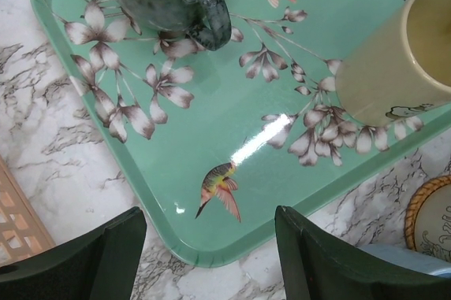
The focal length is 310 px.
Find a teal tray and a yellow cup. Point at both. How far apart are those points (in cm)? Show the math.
Teal tray: at (262, 123), depth ≈ 28.3 cm
Yellow cup: at (413, 68), depth ≈ 19.9 cm
Offset in the image plane ≈ 9.1 cm
Depth offset = 28.3 - 19.9 = 8.4 cm
Distance = √(offset in the image plane² + depth offset²) = √(9.1² + 8.4²) = 12.4 cm
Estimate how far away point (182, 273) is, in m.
0.268
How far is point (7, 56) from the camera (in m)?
0.272
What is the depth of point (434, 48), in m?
0.242
